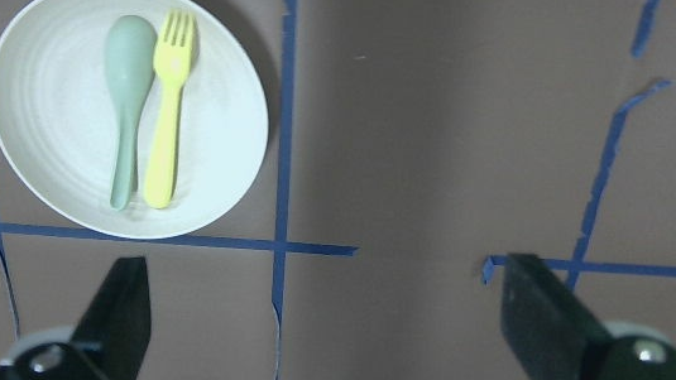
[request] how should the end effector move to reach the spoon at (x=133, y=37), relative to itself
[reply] 12.0 cm to the left, 4.7 cm up and 26.2 cm forward.
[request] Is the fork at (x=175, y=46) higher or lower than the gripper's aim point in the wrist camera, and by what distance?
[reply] 4.2 cm up.
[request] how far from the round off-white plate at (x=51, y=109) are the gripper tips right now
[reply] 34.0 cm.
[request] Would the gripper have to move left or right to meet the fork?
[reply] Left.
